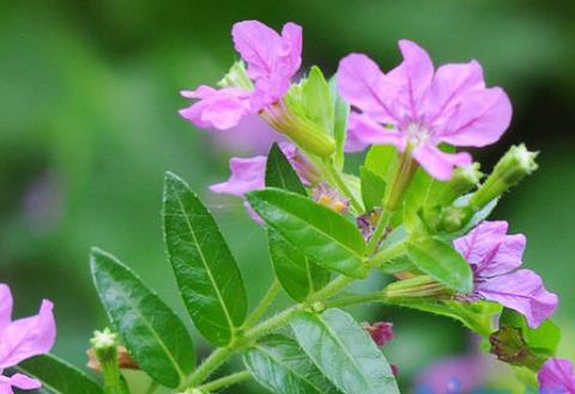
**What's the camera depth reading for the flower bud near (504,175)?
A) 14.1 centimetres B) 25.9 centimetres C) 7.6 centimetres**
A

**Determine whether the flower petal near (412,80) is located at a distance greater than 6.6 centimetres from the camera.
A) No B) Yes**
B

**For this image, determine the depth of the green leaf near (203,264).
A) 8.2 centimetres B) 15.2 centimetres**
B

